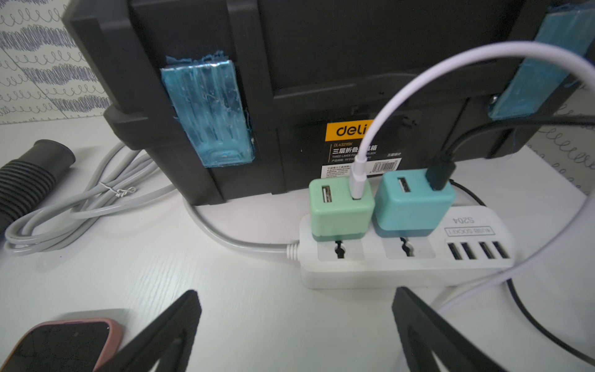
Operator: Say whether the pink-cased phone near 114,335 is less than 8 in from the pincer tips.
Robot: Yes
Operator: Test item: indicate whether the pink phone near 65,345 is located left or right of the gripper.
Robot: left
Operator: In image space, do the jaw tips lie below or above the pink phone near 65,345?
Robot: Above
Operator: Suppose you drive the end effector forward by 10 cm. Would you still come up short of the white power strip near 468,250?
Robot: No
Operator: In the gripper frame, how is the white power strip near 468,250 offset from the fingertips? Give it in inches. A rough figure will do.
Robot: right: 5; down: 1; forward: 2
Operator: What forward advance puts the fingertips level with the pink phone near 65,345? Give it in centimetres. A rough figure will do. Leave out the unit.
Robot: 2
